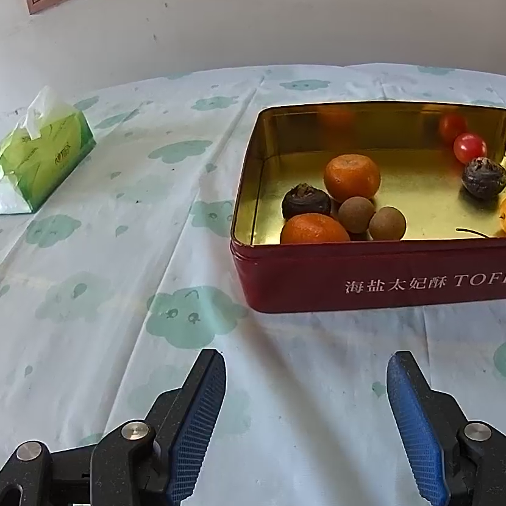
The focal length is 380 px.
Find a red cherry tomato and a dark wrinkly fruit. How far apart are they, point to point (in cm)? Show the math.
Red cherry tomato: pixel (470, 147), depth ≈ 29.5 cm
Dark wrinkly fruit: pixel (305, 201), depth ≈ 25.3 cm
Offset in the image plane ≈ 15.6 cm
Depth offset = 29.5 - 25.3 = 4.2 cm
Distance = √(offset in the image plane² + depth offset²) = √(15.6² + 4.2²) = 16.2 cm
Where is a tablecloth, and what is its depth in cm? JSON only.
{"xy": [89, 396], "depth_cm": 17.8}
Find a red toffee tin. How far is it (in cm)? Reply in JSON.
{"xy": [424, 284], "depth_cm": 19.8}
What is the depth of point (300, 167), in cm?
31.9
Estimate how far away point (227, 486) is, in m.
0.15
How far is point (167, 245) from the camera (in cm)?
26.1
